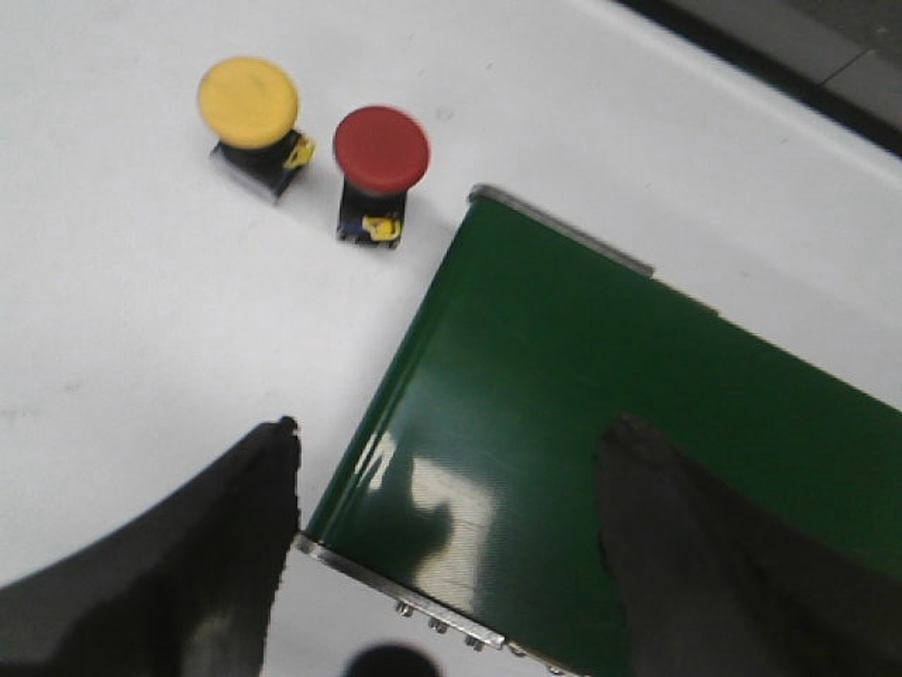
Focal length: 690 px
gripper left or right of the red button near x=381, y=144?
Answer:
Right.
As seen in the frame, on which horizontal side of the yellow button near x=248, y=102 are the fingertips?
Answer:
Right.
